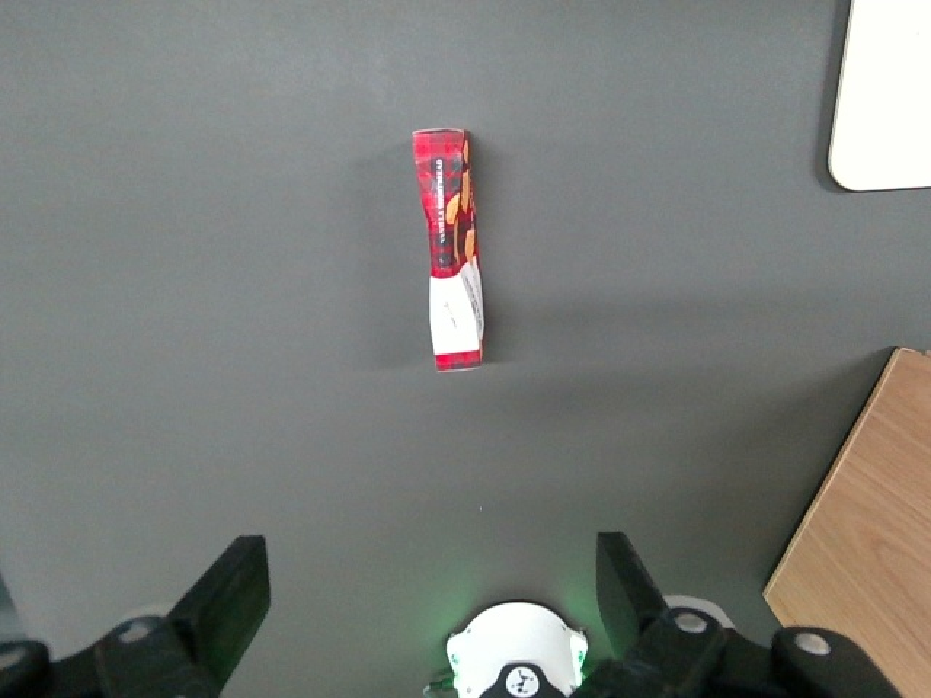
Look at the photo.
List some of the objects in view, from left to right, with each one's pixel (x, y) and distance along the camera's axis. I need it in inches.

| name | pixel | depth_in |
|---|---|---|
| red snack packet | [441, 157] | 18.2 |
| wooden board | [857, 566] | 23.0 |
| white panel | [882, 128] | 21.3 |

